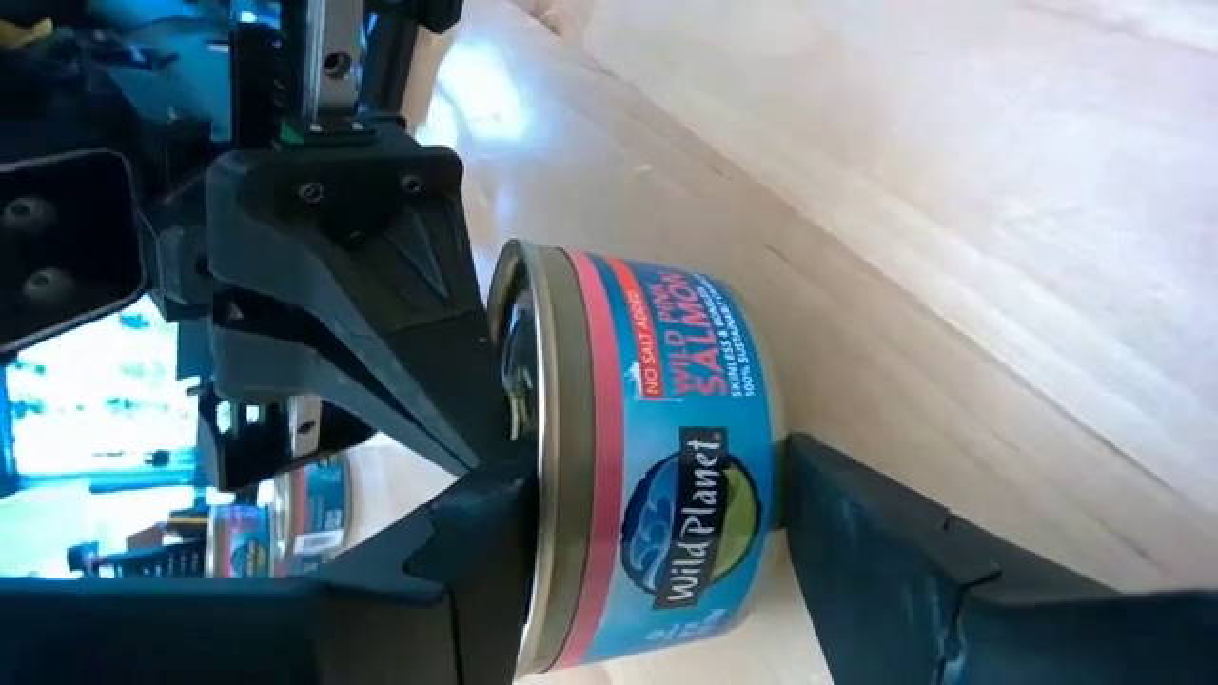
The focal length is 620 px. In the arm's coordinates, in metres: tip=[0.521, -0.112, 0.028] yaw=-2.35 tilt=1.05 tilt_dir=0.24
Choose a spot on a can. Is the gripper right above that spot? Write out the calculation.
Can: pixel (636, 373)
Spot straight below the gripper: (801, 450)
Error right in the picture ≈ 0.010 m, ignoring height (the point only appears left of the landing spot because of the viewpoint)
Error up in the picture ≈ 0.013 m
Picture right, in the arm's axes = (cos(yaw), sin(yaw)) = (cos(-2.35), sin(-2.35)) = (-0.703, -0.711)
Picture up, in the arm's axes = (-sin(yaw), cos(yaw)) = (0.711, -0.703)
Move = error right · picture right + error up · picture up = 0.010 · (-0.703, -0.711) + 0.013 · (0.711, -0.703) = (0.002, -0.016) m
Goal = tip + move = (0.521, -0.112) + (0.002, -0.016) = (0.523, -0.128) m
Length of the move = √(0.002² + (-0.016)²) = 0.016 m
Lined up (within 0.02 m)? 0.016 < 0.02, so yes
